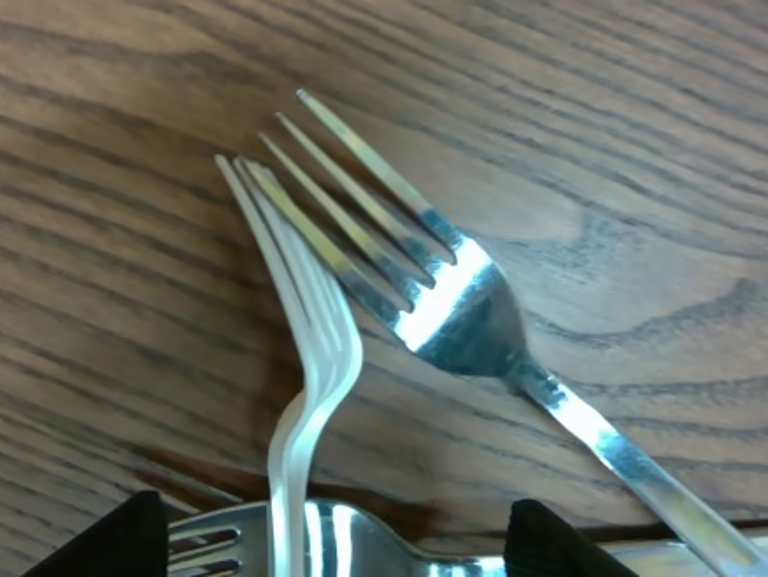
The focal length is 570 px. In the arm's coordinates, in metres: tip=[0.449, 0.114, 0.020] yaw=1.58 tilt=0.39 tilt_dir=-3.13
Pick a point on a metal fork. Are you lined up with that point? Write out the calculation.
Metal fork: pixel (453, 314)
Spot straight below the gripper: (336, 465)
Gap right in the image ≈ 0.024 m
Gap up in the image ≈ 0.033 m
Image right, in the arm's axes = (cos(yaw), sin(yaw)) = (cos(1.58), sin(1.58)) = (-0.009, 1.000)
Image up, in the arm's axes = (-sin(yaw), cos(yaw)) = (-1.000, -0.009)
Move = gap right × image right + gap up × image up = 0.024 × (-0.009, 1.000) + 0.033 × (-1.000, -0.009) = (-0.033, 0.024) m
Goal = tip + move = (0.449, 0.114) + (-0.033, 0.024) = (0.416, 0.138) m
Distance to move = √((-0.033)² + 0.024²) = 0.041 m
Lined up (within 0.02 m)? 0.041 ≥ 0.02, so no
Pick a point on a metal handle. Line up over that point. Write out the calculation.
Metal handle: pixel (742, 555)
Spot straight below the gripper: (336, 465)
Gap right in the image ≈ 0.089 m
Gap up in the image ≈ -0.019 m
Image right, in the arm's axes = (cos(yaw), sin(yaw)) = (cos(1.58), sin(1.58)) = (-0.009, 1.000)
Image up, in the arm's axes = (-sin(yaw), cos(yaw)) = (-1.000, -0.009)
Move = gap right × image right + gap up × image up = 0.089 × (-0.009, 1.000) + (-0.019) × (-1.000, -0.009) = (0.018, 0.089) m
Goal = tip + move = (0.449, 0.114) + (0.018, 0.089) = (0.467, 0.203) m
Distance to move = √(0.018² + 0.089²) = 0.091 m
Lined up already (within 0.02 m)? 0.091 ≥ 0.02, so no
